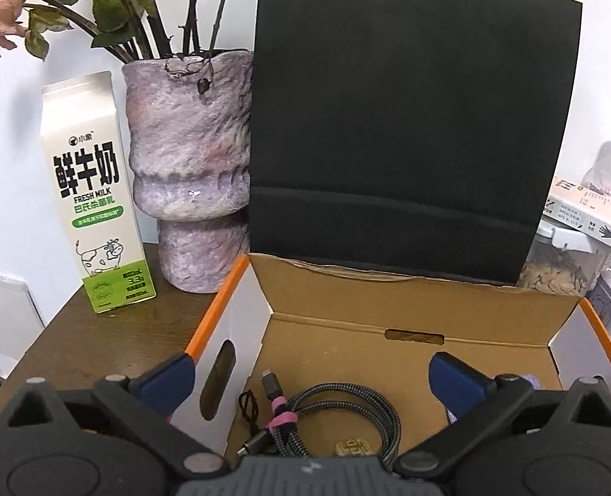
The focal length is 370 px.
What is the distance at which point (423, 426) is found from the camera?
0.822ft

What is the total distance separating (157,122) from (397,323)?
0.913 feet

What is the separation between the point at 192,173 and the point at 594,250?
37.9 centimetres

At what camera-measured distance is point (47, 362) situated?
0.917 ft

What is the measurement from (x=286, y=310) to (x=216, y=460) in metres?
0.288

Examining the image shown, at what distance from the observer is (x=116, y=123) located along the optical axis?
27.5cm

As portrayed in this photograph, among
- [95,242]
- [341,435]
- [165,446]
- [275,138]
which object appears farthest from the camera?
[95,242]

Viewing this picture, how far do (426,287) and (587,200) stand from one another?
19.7 centimetres

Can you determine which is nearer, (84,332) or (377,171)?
(377,171)

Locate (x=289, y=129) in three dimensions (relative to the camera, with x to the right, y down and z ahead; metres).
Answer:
(-0.013, -0.094, 0.282)

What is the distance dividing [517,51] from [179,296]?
39.1 cm

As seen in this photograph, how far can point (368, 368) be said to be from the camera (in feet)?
0.991

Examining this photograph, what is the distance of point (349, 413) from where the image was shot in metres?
0.261

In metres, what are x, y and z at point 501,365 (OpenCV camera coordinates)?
(0.186, 0.110, 0.301)

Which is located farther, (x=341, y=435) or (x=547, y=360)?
(x=547, y=360)

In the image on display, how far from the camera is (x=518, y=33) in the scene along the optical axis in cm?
20.4

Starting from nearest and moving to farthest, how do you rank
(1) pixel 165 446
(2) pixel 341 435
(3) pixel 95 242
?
(1) pixel 165 446 < (2) pixel 341 435 < (3) pixel 95 242

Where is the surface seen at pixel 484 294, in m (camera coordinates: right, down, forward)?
(0.159, 0.040, 0.300)

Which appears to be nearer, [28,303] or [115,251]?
[115,251]

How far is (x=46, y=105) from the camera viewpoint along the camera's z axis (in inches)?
9.84

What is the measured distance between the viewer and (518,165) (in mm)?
255

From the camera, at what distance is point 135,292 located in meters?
0.357

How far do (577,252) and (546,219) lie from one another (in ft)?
0.171
